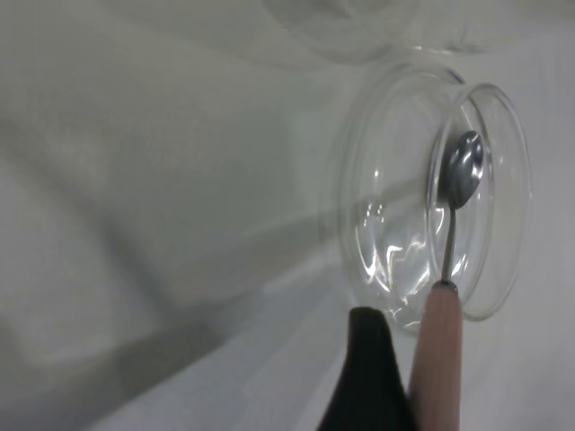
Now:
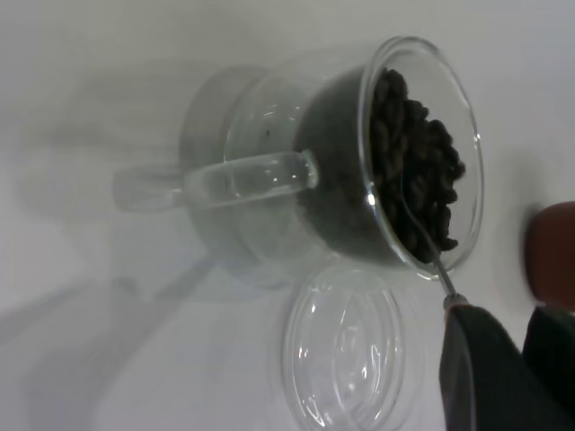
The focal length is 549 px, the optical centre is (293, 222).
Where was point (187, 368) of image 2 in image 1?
[209, 166]
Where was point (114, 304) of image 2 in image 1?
[72, 29]
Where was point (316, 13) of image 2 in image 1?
out of view
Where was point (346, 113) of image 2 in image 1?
out of view
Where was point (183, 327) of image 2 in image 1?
[199, 96]
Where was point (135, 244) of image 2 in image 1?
out of view
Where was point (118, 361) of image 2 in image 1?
[88, 135]
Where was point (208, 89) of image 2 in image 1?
out of view
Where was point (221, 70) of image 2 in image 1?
out of view
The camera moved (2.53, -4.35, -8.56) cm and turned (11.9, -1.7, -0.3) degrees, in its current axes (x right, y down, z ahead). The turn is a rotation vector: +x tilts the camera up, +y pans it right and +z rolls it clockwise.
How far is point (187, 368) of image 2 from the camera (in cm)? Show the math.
Match in image 1: (209, 166)
Lens distortion: small
Without the rotation = (209, 166) rotated by (-11.9, 1.7, 0.3) degrees = (226, 280)
Parallax in y = 280 − 368 = -88 px
Pixels from centre = 280 − 222 = 58 px
Depth = (focal length × move down − pixels from centre × move ahead) / parallax = (549 × (-4.35) − 58 × (-8.56)) / (-88) = (-2388.15 − (-496.48)) / (-88) = -1891.67 / (-88) = 21.5 cm
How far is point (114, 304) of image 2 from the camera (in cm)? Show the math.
Match in image 1: (72, 29)
Lens distortion: small
Without the rotation = (72, 29) rotated by (-11.9, 1.7, 0.3) degrees = (102, 150)
Parallax in y = 150 − 304 = -154 px
Pixels from centre = 150 − 222 = -72 px
Depth = (focal length × move down − pixels from centre × move ahead) / parallax = (549 × (-4.35) − (-72) × (-8.56)) / (-154) = (-2388.15 − 616.32) / (-154) = -3004.47 / (-154) = 19.5 cm
